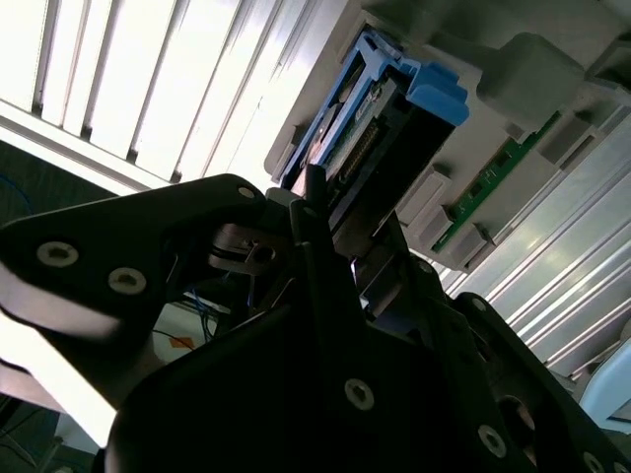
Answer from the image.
(1) closer to camera: the point at (574, 386) or the point at (124, 56)? Reply in plain English.
Solution: The point at (124, 56) is the nearer one.
(2) How far does the point at (231, 149) lie from the point of view of this shot? Roughly is fine. Reply in plain English.
Solution: The point at (231, 149) sits about 32 cm away.
(3) the depth at the point at (34, 286)? Roughly is fine. Reply in plain English.
Solution: About 6 cm from the camera.
(4) Now find how far the point at (139, 90) is from the point at (34, 286). Roughly is fine. Reply in plain English.
Solution: approx 28 cm
(5) Depth to the point at (471, 392), please. Roughly is fine. Reply in plain English.
Solution: The depth is 8 cm.
(6) Find the distance between the point at (139, 90) and the camera. Roughly is fine. Reply in plain English.
Solution: I'd say 30 cm.
